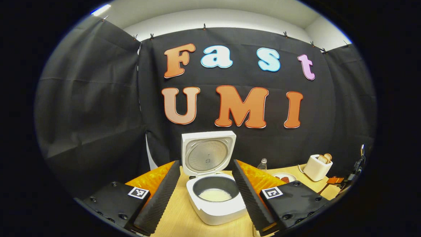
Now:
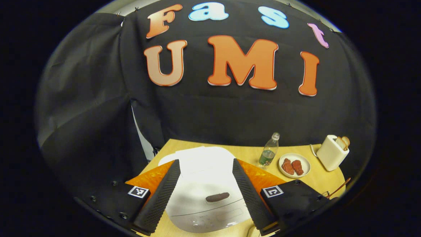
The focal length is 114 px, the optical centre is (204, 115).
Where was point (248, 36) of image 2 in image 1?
[246, 85]
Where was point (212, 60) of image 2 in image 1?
[218, 107]
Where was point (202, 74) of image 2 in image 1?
[210, 116]
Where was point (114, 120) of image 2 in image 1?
[131, 146]
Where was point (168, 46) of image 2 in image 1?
[184, 90]
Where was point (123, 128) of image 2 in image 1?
[137, 154]
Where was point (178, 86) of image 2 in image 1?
[190, 124]
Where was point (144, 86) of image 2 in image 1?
[158, 119]
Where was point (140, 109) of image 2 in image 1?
[154, 140]
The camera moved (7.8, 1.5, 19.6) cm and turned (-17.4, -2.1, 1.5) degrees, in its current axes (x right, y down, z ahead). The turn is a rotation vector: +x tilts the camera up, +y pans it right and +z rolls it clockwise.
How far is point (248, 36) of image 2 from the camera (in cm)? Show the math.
Match in image 1: (246, 85)
Lens distortion: too large to triangulate
Depth by eye ≈ 40.8 cm
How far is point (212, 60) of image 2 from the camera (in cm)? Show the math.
Match in image 1: (218, 107)
Lens distortion: too large to triangulate
Depth by eye ≈ 51.3 cm
